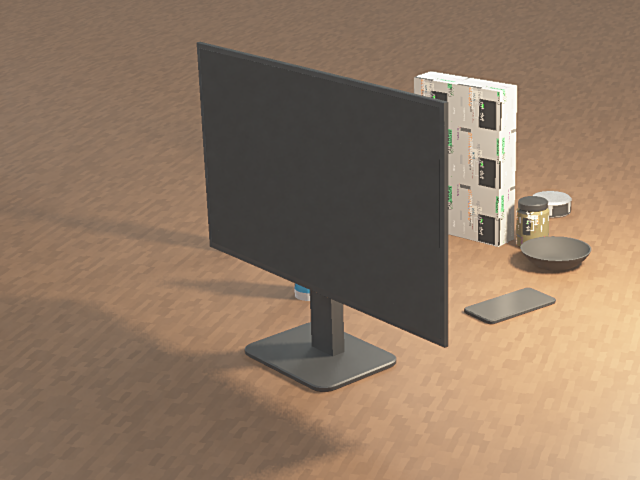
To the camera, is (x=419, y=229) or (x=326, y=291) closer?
(x=419, y=229)

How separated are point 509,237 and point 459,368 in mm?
597

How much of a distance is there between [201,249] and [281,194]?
573 millimetres

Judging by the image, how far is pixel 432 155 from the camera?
6.216ft

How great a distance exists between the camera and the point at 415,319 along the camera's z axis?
2.012 metres

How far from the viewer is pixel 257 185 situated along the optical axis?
2247 millimetres

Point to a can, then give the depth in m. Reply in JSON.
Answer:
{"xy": [557, 203], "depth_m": 2.830}

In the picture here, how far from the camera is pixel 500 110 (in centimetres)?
259.9

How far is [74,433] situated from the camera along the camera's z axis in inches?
79.38

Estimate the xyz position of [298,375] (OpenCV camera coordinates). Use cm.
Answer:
(-3.4, 21.5, 215.3)

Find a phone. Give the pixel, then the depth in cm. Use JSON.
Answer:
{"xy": [509, 305], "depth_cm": 239.5}

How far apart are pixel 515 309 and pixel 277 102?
1.899 ft

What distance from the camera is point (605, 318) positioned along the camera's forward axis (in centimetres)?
234.8

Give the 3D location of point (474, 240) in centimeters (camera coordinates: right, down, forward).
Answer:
(31.0, 0.1, 272.9)

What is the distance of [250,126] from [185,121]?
1485mm

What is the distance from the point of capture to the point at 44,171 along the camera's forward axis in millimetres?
3283

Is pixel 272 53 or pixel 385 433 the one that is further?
pixel 272 53

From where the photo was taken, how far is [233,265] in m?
2.647

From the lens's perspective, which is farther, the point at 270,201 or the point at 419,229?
the point at 270,201
